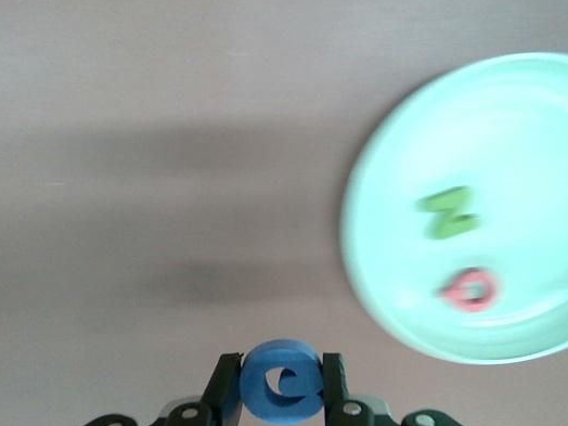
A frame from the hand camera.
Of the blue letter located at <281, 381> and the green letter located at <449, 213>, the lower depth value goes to the blue letter.
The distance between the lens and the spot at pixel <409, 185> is 26.6 centimetres.
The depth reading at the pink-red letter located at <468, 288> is 28.0 centimetres.
